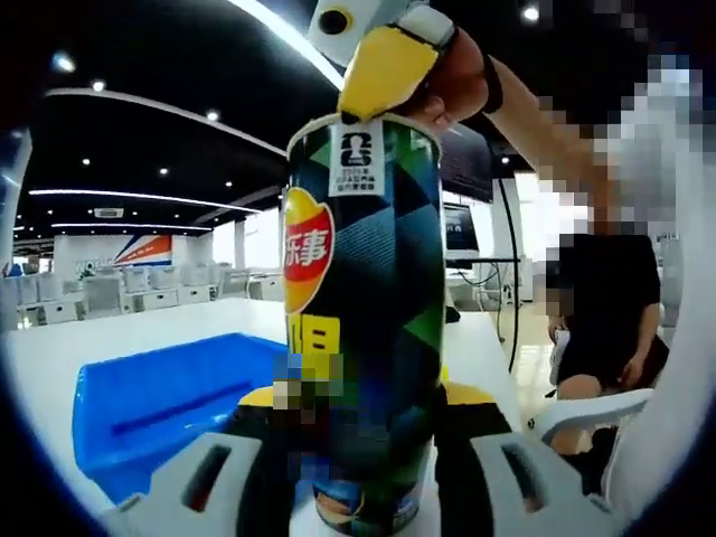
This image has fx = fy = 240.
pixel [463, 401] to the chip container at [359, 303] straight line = 0.06 m
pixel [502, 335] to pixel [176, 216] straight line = 7.61 m
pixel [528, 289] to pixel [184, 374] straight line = 4.74 m
